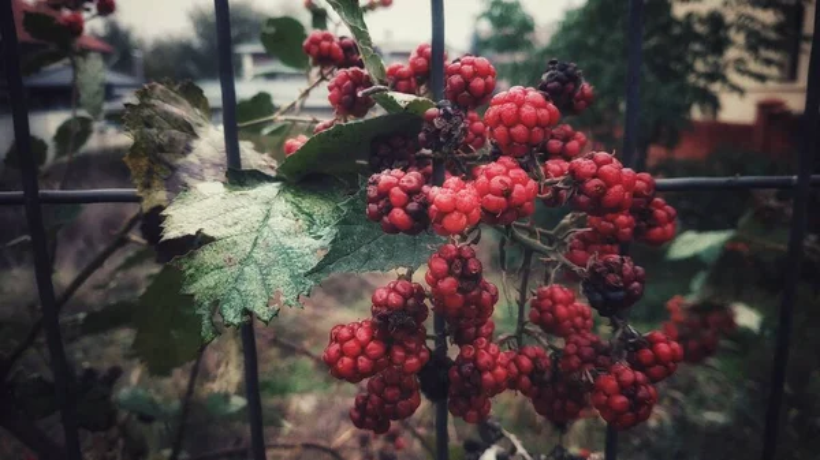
Question: how wide is the green leaf at (x=252, y=246), more than 0.074 meters?
Answer: no

Question: Can you estimate how wide the unripe blackberry at (x=520, y=120) actually is?
Answer: 0.015 meters

Question: Which is nearer to us in this shot, the unripe blackberry at (x=520, y=120) or the stem at (x=524, y=295)?
Answer: the unripe blackberry

Question: Camera distance of the green leaf at (x=252, y=246)?
Answer: 0.156 meters

